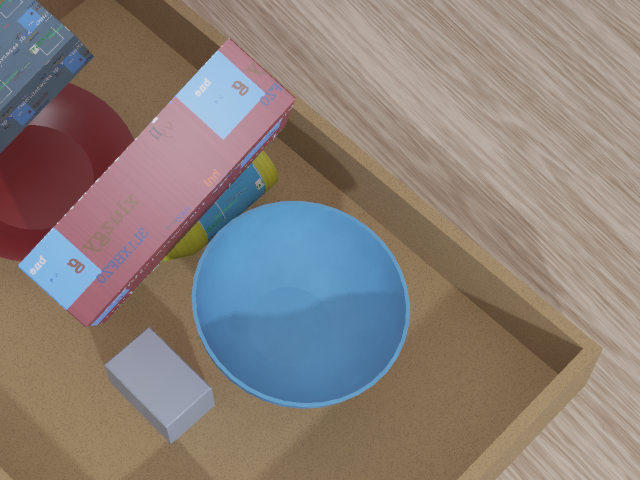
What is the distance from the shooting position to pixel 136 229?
99.6 cm

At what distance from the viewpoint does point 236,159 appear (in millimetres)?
1003

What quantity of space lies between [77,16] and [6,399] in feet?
1.268

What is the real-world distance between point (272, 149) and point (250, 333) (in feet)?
0.676

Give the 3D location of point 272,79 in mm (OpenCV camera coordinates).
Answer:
(-34, -116, 1007)

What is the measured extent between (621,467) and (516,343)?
0.132 m

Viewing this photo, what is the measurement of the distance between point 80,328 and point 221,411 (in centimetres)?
14.1

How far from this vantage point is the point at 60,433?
1.126m

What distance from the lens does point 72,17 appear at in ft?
4.322

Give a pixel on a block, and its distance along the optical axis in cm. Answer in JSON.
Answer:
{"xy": [160, 385], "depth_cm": 110.3}

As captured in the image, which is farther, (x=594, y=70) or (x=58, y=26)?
(x=594, y=70)

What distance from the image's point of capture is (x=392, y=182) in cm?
115.2

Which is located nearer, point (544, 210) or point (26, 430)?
point (26, 430)

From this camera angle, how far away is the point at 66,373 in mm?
1150

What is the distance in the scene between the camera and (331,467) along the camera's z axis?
1.114 metres

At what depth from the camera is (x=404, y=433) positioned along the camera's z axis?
3.699 ft

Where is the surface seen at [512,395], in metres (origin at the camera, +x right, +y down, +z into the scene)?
(0.158, 0.128, 1.143)

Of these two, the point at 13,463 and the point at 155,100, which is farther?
the point at 155,100
